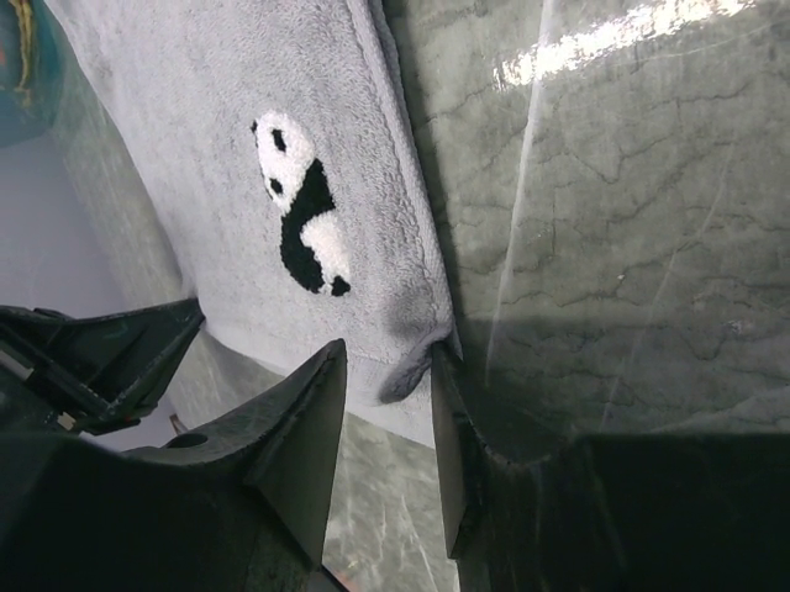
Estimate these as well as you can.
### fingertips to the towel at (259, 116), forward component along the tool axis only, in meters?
0.072

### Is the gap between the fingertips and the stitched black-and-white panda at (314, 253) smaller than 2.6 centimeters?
No

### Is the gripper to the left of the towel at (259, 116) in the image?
No

